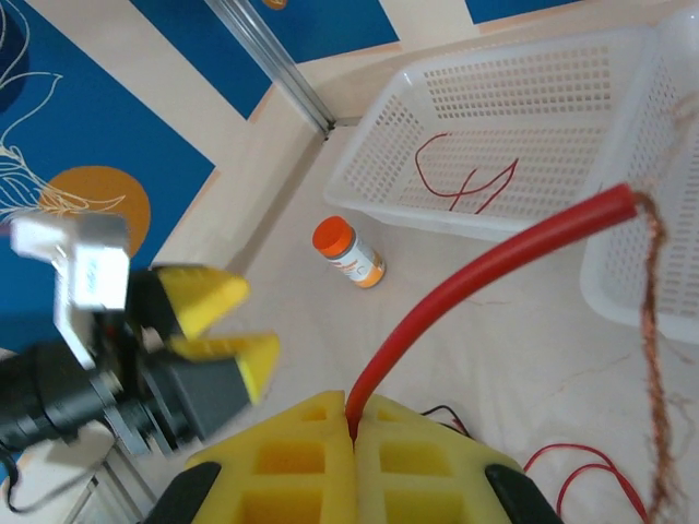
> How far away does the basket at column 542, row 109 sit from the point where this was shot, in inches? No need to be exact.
About 22 inches
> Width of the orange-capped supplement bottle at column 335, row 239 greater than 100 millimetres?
No
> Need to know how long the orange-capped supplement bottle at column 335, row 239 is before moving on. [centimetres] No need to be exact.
About 11 centimetres
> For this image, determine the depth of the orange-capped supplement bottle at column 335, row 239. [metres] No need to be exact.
About 0.53 metres
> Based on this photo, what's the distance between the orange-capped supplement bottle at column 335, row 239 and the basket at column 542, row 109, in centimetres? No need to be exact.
About 33 centimetres
